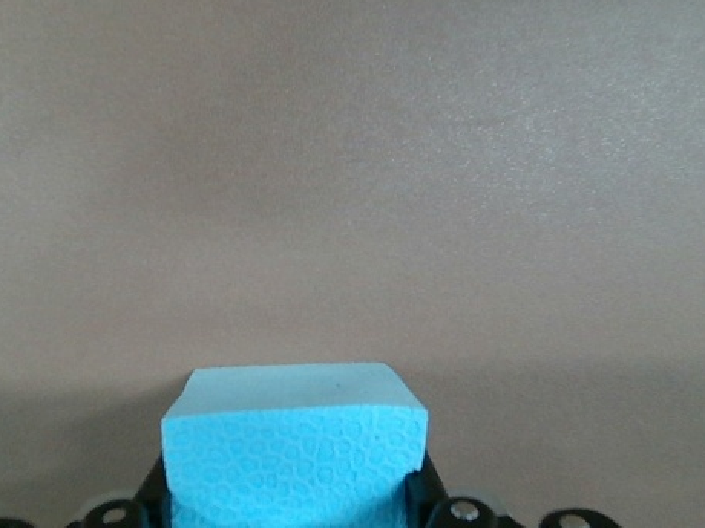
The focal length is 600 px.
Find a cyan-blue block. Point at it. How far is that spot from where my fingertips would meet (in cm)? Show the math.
Where the fingertips would meet: at (298, 452), depth ≈ 16.4 cm
Cyan-blue block: at (288, 459), depth ≈ 12.3 cm
Ahead = object depth − fingertip depth = 12.3 − 16.4 = -4.1 cm
Right of the fingertips ≈ 0.1 cm
Down from the fingertips ≈ -1.3 cm
Total distance = √(ahead² + right² + down²) = √((-4.1)² + 0.1² + (-1.3)²) = 4.3 cm
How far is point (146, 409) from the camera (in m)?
0.184
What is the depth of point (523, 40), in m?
0.199
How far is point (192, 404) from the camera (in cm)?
13.4
